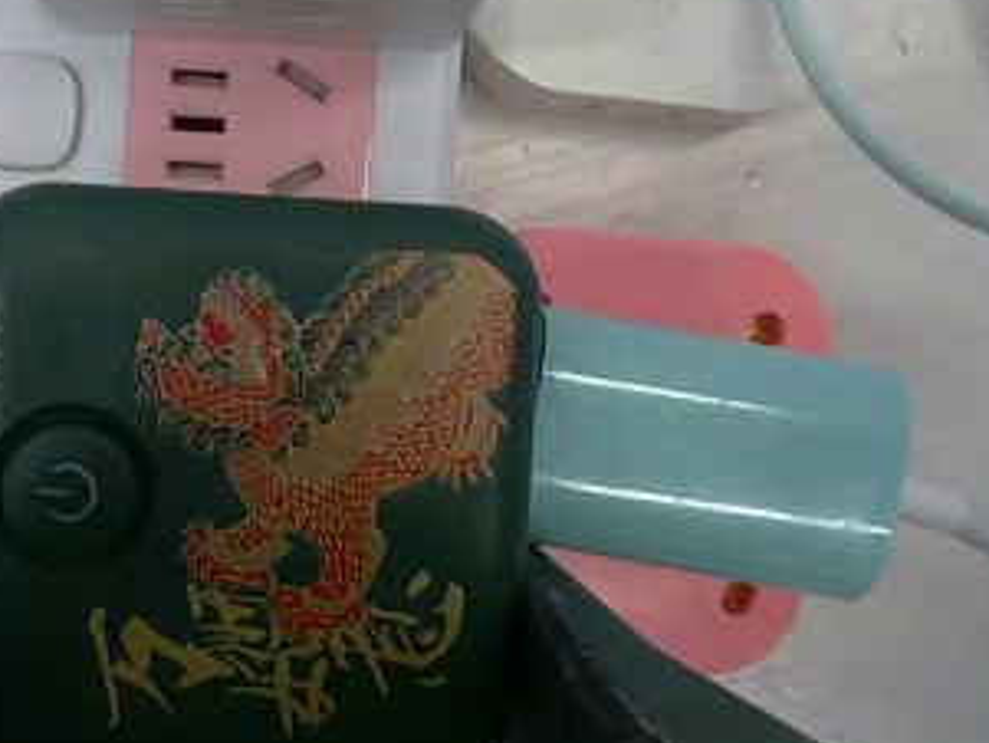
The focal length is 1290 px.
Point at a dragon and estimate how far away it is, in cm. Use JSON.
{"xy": [340, 409], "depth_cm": 11.5}
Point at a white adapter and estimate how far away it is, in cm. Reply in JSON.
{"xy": [632, 8], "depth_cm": 20.0}
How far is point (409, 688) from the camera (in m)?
0.117
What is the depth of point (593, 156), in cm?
20.5
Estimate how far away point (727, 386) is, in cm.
13.6
